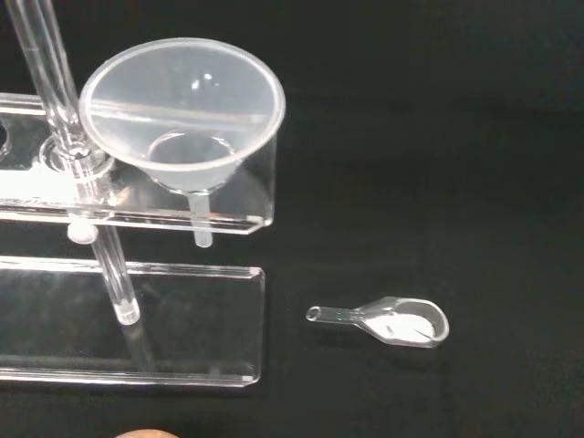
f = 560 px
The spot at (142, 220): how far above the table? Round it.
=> ~17cm
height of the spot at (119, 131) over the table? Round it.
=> ~20cm
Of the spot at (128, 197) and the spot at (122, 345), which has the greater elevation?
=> the spot at (128, 197)
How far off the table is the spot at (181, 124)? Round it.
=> ~19cm
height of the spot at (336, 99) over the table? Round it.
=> ~0cm
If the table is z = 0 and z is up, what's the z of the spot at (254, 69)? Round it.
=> ~21cm
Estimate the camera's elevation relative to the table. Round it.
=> ~38cm
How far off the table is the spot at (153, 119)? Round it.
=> ~19cm
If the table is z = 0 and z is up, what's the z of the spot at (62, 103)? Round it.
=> ~21cm
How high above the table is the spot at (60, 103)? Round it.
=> ~21cm
